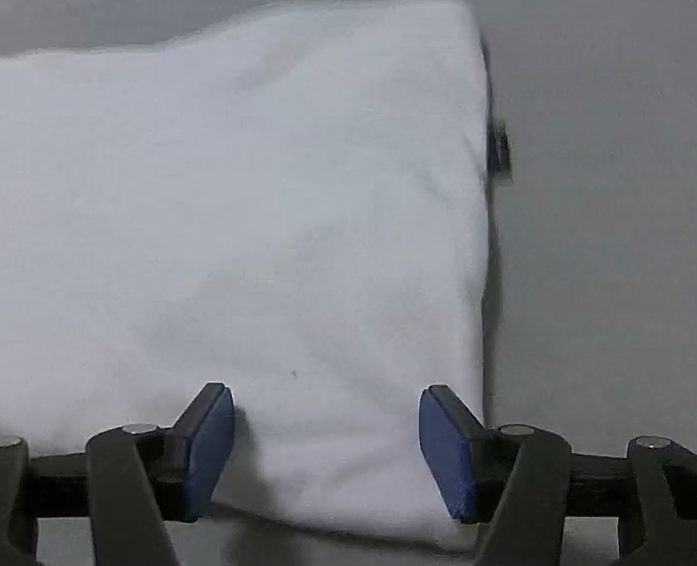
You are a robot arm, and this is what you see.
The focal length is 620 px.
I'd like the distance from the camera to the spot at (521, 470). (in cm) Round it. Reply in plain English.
8 cm, roughly.

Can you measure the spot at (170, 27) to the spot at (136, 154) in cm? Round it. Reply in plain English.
Looks like 14 cm.

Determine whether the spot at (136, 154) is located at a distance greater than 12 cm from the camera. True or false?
true

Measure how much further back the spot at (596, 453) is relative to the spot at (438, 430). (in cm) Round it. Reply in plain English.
My estimate is 3 cm.

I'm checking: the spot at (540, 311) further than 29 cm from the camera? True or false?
false

